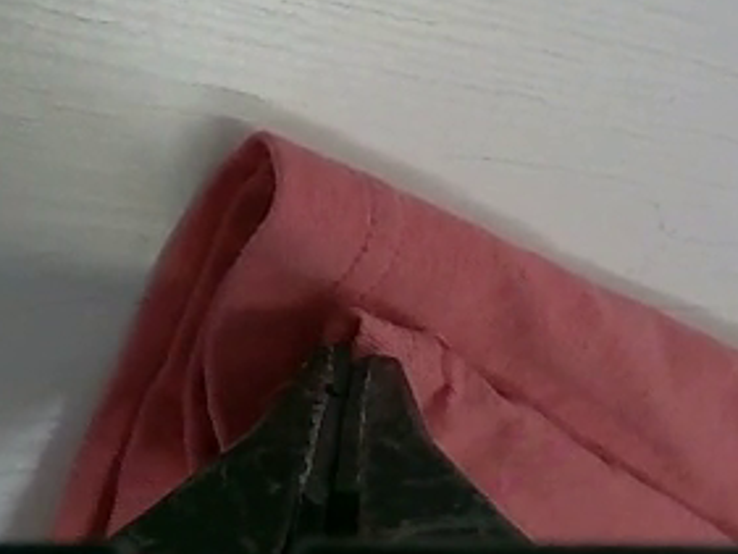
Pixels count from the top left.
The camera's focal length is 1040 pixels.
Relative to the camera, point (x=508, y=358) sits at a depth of 18 centimetres.
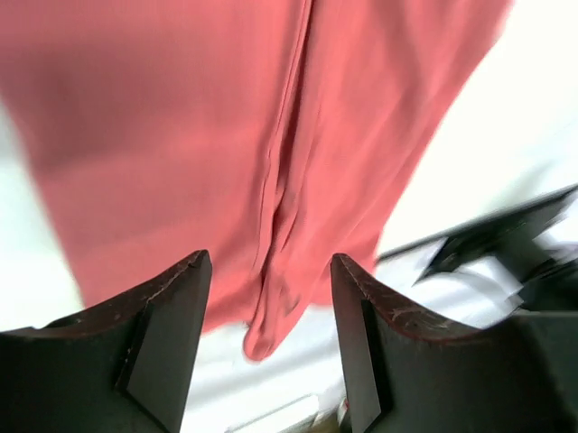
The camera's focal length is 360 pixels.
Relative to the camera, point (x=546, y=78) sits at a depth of 26 centimetres.
